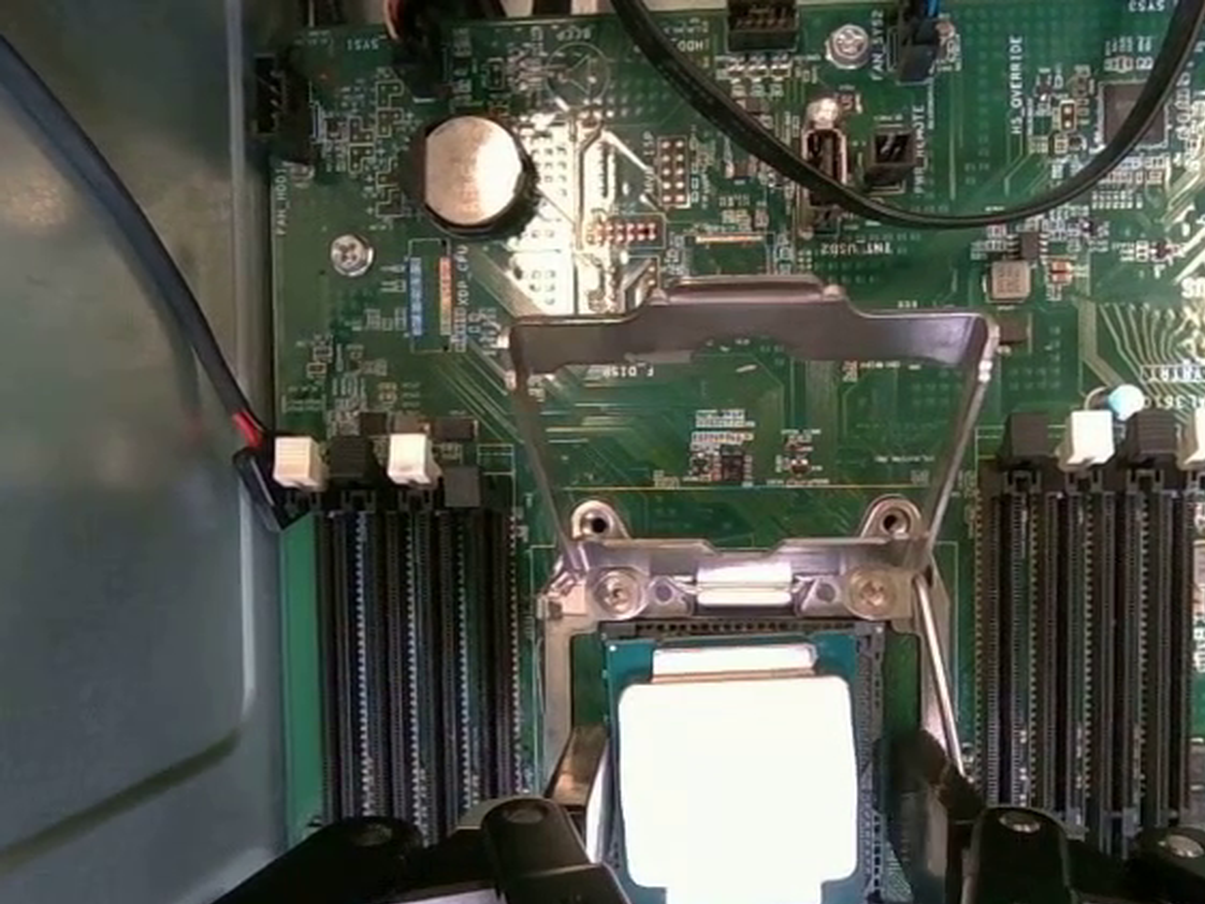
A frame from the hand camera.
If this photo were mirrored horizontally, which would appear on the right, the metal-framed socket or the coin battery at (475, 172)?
the coin battery

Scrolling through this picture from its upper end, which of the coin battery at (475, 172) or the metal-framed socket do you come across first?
the coin battery

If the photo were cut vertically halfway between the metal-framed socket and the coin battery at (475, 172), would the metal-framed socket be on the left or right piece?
right

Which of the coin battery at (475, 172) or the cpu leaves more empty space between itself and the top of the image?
the cpu

